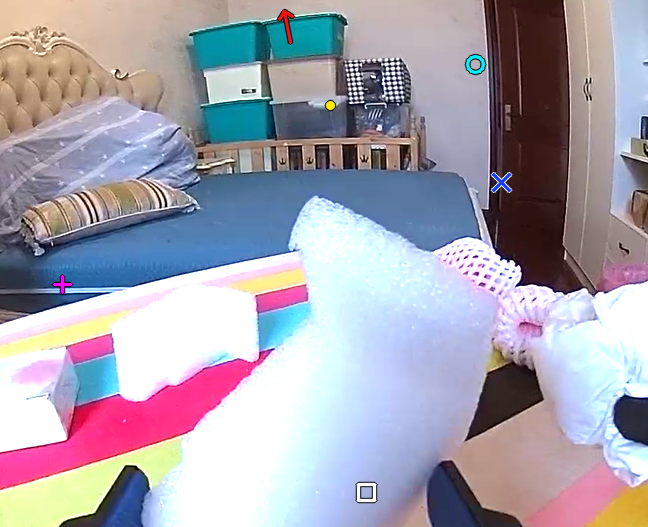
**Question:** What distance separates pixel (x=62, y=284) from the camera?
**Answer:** Approximately 1.17 m

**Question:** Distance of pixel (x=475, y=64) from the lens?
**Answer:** Approximately 3.70 m

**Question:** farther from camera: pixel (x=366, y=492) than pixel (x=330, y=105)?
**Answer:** Nope

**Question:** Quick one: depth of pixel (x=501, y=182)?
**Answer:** Approximately 3.77 m

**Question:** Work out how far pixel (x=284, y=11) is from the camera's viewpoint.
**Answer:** Approximately 3.96 m

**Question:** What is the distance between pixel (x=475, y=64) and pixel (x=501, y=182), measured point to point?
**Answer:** Approximately 1.07 m

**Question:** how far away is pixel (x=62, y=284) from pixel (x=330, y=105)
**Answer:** Approximately 2.59 m

